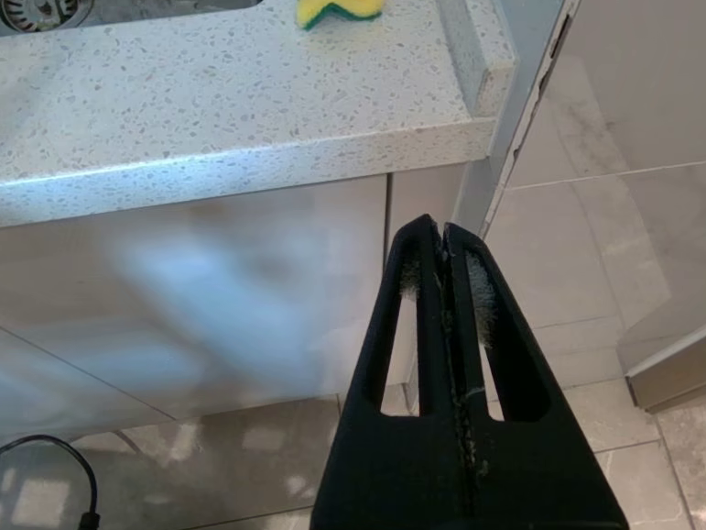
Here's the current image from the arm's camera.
Now determine: the point at (627, 81) or the point at (613, 391), which is farther from the camera?
The point at (613, 391).
So how far away from us is the point at (46, 193) in this picture?
~12.9 inches.
Please compute the straight-line distance between the point at (407, 109) and the point at (627, 81).
~4.6 inches.
